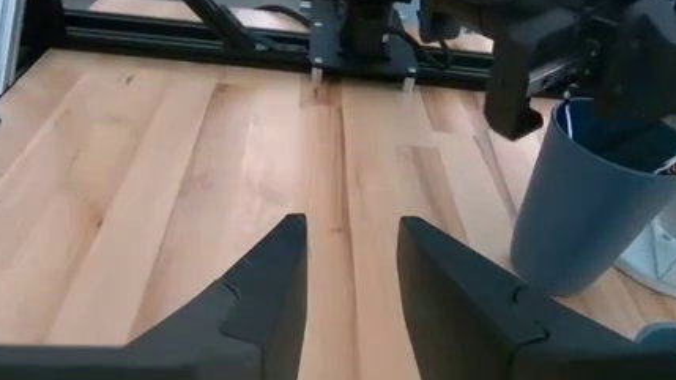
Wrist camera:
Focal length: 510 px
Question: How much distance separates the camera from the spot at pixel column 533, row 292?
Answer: 0.07 m

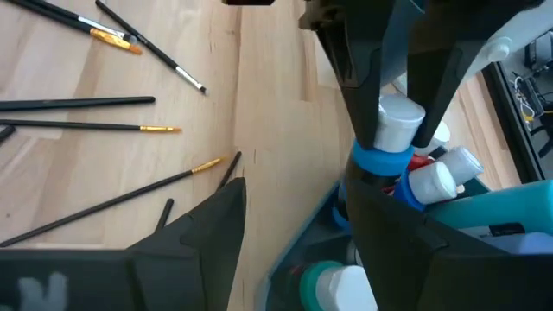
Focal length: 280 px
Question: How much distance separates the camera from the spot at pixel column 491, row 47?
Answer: 0.26 m

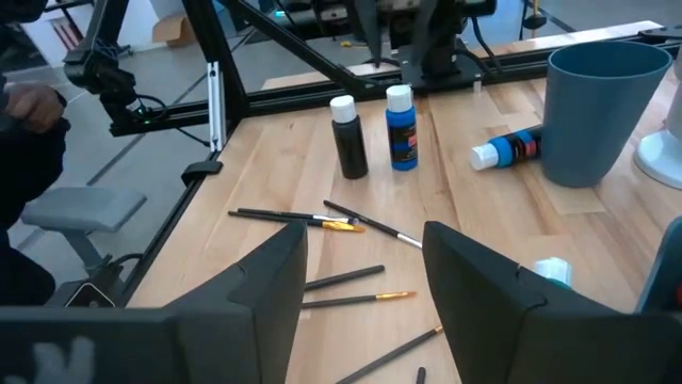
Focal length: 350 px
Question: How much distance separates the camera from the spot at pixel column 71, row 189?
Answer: 0.67 m

